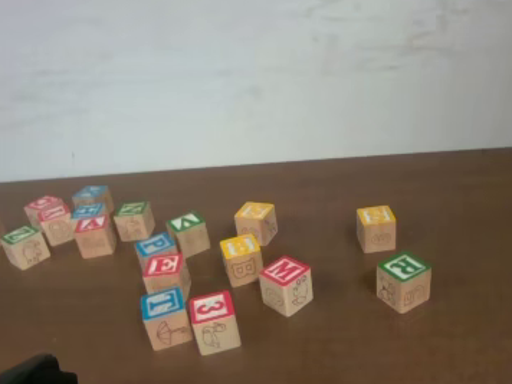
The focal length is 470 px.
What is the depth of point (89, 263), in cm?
45.7
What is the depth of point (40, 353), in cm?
35.4
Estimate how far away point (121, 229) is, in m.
0.477
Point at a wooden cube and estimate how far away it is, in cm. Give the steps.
Pixel: (286, 286)
Edges: (263, 301), (310, 270)
Size in the image = √((310 − 263)² + (301 − 270)²) = 56 px
True size ≈ 4.6 cm
Depth = focal length × true size ÷ size in the image = 470 × 4.6 ÷ 56 = 38.6 cm
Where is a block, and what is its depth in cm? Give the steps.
Pixel: (404, 272)
Edges: (400, 312), (405, 254)
Size in the image = √((405 − 400)² + (312 − 254)²) = 58 px
True size ≈ 4.5 cm
Depth = focal length × true size ÷ size in the image = 470 × 4.5 ÷ 58 = 36.5 cm
